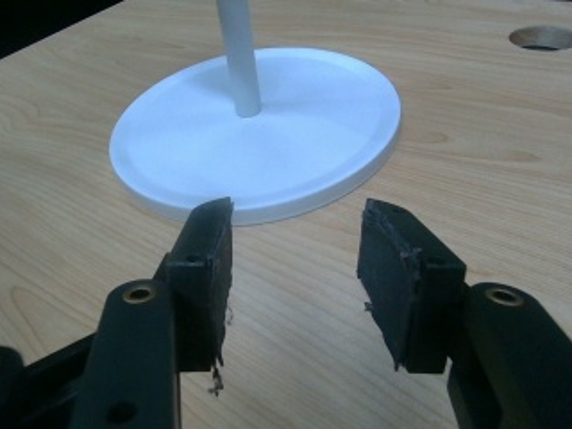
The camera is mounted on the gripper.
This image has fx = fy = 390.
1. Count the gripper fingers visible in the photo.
Two gripper fingers.
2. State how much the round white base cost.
Can't tell from the photo.
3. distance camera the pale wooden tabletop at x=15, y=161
About 29.2 centimeters
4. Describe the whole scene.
A black two-fingered gripper with worn, frayed pads is held open over a light wood-grain surface. Beyond it stands a round white base with a pale upright pole rising out of view. A round hole in the surface can be seen at the upper right.
